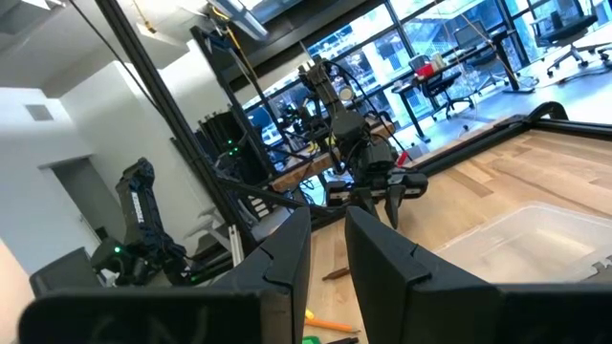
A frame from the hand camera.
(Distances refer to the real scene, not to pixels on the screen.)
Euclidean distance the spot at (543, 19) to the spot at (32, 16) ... 5.01 m
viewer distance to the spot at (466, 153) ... 0.72 m
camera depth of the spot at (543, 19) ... 3.48 m
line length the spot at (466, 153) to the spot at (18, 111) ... 4.17 m
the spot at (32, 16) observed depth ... 2.51 m
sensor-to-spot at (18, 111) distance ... 3.17 m
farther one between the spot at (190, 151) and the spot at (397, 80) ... the spot at (397, 80)
